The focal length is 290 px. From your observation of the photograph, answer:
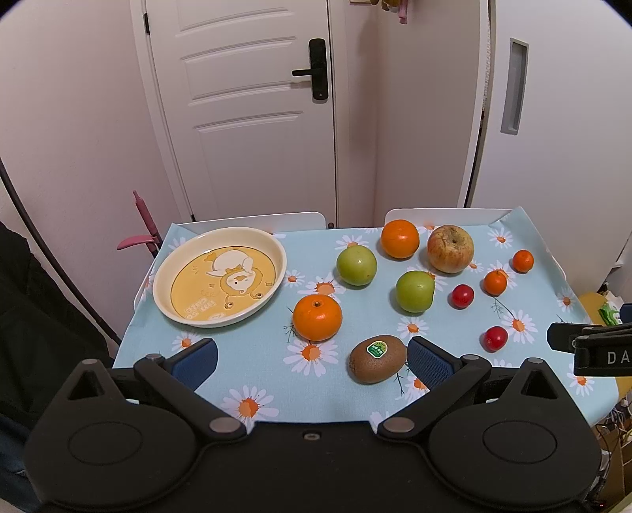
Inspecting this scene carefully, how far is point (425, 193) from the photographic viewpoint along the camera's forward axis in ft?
2.45

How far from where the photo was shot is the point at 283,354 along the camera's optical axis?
336 mm

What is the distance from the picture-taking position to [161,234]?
125.7 centimetres

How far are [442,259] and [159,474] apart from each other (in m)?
0.41

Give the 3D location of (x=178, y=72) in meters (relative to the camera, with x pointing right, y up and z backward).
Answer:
(-0.579, 0.863, -0.956)

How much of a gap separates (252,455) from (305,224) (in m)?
0.46

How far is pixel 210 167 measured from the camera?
1.29 metres

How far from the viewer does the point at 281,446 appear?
0.06 metres

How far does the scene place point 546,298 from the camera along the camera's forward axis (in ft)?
1.19

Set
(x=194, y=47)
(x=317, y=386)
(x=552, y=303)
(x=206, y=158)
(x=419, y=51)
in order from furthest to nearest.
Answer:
(x=206, y=158) > (x=194, y=47) > (x=419, y=51) > (x=552, y=303) > (x=317, y=386)

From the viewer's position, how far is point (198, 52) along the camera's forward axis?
90.6 centimetres

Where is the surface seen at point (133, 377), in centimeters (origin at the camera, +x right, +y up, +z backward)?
(-6.2, -3.6, -8.4)

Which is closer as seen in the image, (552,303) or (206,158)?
(552,303)

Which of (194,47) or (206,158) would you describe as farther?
(206,158)

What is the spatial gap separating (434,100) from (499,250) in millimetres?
388

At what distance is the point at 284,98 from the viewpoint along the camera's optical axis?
108.6cm

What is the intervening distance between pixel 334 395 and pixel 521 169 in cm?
58.8

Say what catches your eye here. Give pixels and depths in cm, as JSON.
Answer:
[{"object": "kiwi", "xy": [377, 358], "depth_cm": 28.5}, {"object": "big yellow-red apple", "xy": [450, 249], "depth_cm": 37.9}, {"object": "white door", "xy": [245, 107], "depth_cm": 110.3}, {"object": "pink handle", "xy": [146, 218], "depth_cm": 57.8}]
